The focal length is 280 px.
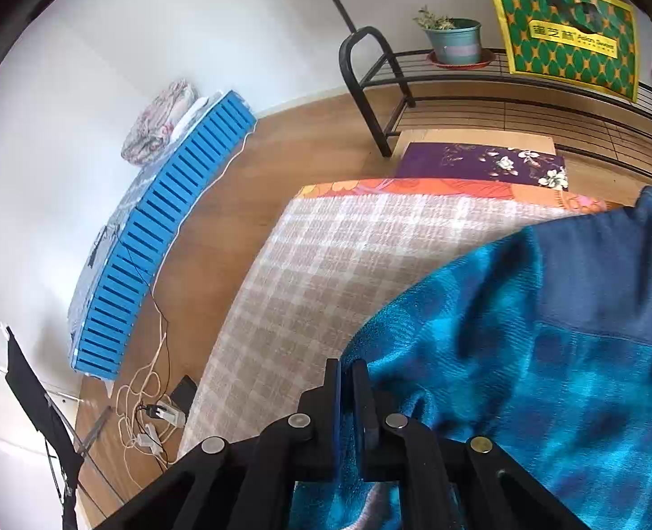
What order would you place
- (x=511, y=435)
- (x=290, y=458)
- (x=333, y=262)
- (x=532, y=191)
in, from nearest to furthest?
(x=290, y=458) < (x=511, y=435) < (x=532, y=191) < (x=333, y=262)

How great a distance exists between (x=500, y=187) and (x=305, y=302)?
0.813 feet

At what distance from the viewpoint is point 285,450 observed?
6.0 centimetres

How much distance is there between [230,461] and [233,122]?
5.893ft

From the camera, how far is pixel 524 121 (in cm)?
59.7

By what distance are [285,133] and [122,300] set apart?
1.222m

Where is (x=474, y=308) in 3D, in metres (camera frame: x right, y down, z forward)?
(0.105, 0.029, 0.174)

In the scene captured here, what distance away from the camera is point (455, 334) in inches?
6.69

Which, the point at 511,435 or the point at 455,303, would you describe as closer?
the point at 511,435

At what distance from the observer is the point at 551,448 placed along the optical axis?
0.327 ft

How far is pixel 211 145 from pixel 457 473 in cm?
173.1

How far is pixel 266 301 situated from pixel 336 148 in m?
0.847

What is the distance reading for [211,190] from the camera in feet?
4.609

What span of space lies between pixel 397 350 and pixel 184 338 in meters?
0.981

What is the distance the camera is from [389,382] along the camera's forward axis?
0.161 m

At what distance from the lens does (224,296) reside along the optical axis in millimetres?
905

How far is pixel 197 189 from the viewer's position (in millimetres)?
1434

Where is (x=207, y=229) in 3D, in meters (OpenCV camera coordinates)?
(-0.550, -0.172, 1.200)

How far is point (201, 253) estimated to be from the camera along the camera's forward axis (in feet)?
3.713

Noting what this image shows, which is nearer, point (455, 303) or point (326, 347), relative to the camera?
point (455, 303)

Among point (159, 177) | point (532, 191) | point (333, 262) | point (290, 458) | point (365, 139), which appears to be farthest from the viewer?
point (159, 177)

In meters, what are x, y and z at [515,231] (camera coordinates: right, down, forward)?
(0.171, -0.035, 0.208)

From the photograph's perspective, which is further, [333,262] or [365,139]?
[365,139]
